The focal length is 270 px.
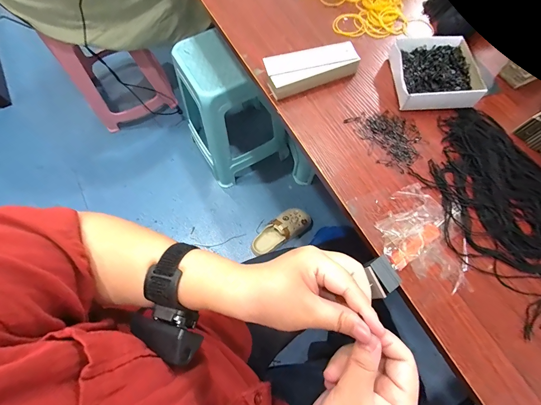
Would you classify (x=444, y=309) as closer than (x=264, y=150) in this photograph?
Yes

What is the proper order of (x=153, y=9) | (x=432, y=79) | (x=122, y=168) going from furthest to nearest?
(x=122, y=168) > (x=153, y=9) > (x=432, y=79)

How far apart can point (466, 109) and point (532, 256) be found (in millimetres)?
196

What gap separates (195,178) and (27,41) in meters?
1.142

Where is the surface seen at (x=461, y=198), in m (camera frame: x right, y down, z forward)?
(0.218, -0.004, 0.308)

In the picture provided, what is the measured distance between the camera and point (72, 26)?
2.731 feet

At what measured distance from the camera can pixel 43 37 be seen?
2.922ft

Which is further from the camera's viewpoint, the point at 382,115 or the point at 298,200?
the point at 298,200

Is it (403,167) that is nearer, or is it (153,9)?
(403,167)

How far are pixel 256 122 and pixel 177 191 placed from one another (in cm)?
47.4

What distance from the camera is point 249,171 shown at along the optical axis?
1.154 m

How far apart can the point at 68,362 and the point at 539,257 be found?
42.2 centimetres

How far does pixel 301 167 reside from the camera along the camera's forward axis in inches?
43.62

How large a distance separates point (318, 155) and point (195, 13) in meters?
0.928

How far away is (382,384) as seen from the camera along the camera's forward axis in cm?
21.0

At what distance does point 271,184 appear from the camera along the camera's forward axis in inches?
45.19

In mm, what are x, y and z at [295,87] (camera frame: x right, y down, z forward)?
(34, -157, 366)

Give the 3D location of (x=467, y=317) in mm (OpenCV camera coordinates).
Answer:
(190, 112, 261)

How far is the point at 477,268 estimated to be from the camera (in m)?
0.279

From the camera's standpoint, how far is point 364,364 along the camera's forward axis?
20.3 cm

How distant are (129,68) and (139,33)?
57.2cm

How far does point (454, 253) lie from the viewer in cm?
28.6

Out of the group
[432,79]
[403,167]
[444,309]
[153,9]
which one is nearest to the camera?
[444,309]
